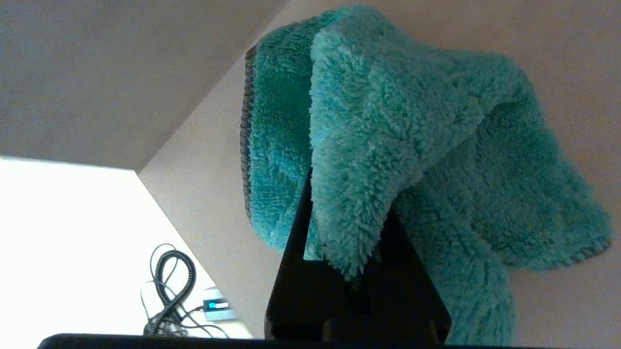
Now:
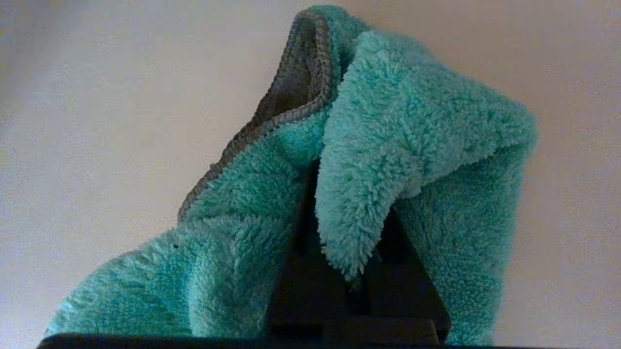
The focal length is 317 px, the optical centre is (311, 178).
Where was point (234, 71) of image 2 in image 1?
out of view
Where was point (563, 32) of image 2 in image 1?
out of view
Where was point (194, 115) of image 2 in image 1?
out of view
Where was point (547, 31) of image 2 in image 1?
out of view
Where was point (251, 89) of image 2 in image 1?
out of view
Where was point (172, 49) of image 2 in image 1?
out of view
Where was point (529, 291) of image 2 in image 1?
out of view
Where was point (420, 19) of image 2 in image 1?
out of view
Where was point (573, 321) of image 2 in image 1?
out of view
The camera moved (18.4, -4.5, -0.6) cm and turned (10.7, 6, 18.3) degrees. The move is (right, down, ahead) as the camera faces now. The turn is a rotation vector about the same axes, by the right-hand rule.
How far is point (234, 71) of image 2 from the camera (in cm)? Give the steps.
In image 1: out of view, so can't triangulate
Depth ~ 15.5 cm
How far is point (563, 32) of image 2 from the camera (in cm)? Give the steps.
In image 1: out of view, so can't triangulate
Depth ~ 12.4 cm
